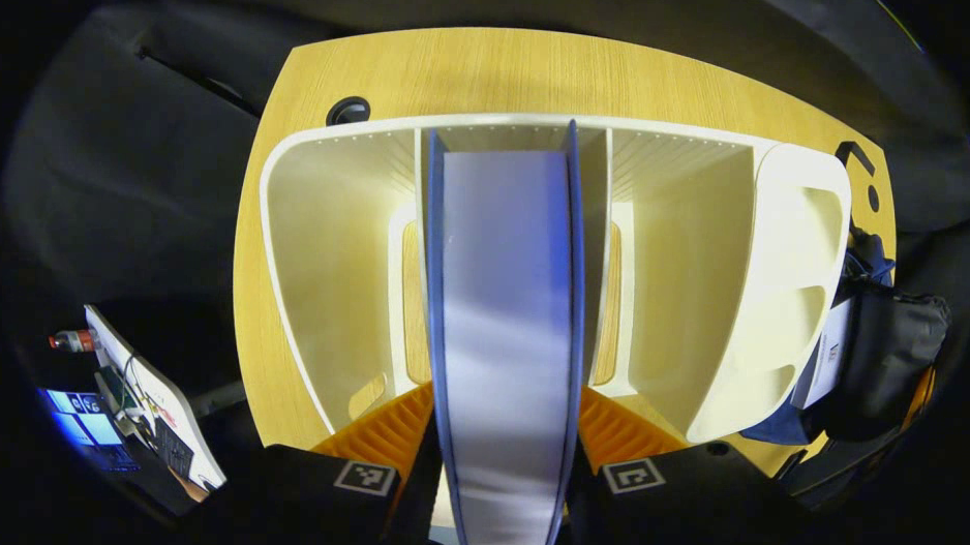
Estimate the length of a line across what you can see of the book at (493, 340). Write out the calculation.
Actual size ≈ 4.8 cm
Opposite edges: (429, 343), (583, 338)
Apparent size = √((583 − 429)² + (343 − 338)²) = 154 px
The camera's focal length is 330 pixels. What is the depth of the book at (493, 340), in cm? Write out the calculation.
Depth = focal length × actual size / apparent size = 330 × 4.8 / 154 = 10.3 cm
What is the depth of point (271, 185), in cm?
12.6
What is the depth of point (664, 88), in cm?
30.0
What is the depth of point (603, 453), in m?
0.082
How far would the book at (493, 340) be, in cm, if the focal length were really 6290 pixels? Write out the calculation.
Depth = focal length × actual size / apparent size = 6290 × 4.8 / 154 = 196.1 cm
